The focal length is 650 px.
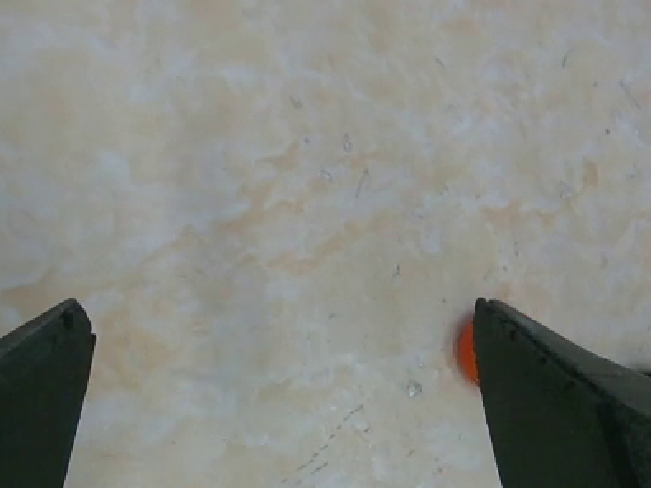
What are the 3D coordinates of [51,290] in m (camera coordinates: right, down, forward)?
(-0.134, 0.023, 0.307)

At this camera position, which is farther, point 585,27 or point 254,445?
point 585,27

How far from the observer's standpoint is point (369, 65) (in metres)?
0.399

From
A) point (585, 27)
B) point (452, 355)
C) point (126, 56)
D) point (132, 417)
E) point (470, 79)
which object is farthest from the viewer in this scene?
point (585, 27)

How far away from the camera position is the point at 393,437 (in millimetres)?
353

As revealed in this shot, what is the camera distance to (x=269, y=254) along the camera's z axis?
1.149 ft

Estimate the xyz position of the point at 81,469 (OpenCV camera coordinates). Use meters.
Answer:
(-0.115, 0.106, 0.295)

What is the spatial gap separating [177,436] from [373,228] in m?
0.157

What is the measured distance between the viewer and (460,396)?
0.372 metres

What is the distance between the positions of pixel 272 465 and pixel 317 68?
0.227 m

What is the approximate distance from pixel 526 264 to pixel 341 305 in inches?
4.98

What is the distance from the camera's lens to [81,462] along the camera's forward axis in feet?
0.971

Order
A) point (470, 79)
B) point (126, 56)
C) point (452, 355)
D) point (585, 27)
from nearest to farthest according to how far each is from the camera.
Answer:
point (126, 56) → point (452, 355) → point (470, 79) → point (585, 27)

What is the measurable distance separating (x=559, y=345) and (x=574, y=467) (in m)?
0.023

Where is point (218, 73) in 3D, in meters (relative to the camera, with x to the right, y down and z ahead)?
(-0.061, -0.097, 0.362)

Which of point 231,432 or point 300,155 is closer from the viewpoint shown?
point 231,432

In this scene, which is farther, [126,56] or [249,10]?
[249,10]

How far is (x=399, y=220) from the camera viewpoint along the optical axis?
38.3 centimetres

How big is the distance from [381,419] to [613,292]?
0.183m

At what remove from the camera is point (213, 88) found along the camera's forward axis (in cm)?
35.9

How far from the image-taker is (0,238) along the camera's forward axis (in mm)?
303

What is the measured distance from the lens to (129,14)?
13.83 inches

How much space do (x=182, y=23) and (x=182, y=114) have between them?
5.6 centimetres
